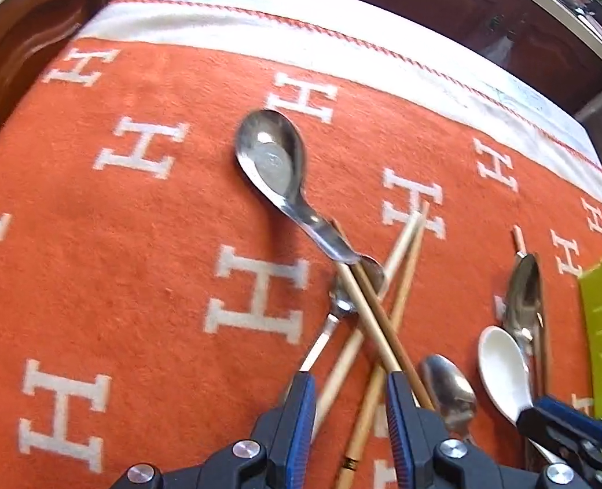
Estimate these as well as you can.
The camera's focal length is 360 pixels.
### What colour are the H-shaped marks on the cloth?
White

### Checking: how far is the orange cloth seen at (118,280) from my camera right now?
Roughly 156mm.

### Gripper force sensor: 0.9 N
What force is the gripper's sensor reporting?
The gripper's force sensor reads 0.9 N.

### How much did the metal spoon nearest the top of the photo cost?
The photo can't show what that spoon cost, so I can't tell.

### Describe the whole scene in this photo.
Several spoons and wooden chopsticks lie loosely piled on a patterned orange cloth with a pale border. The gripper's dark fingers with blue parts reach in from the bottom, and part of a yellow-green object shows at the right edge.

### the surface at (315,154) vs the crossed chopsticks seen at (362,413), which is further away
The surface at (315,154).

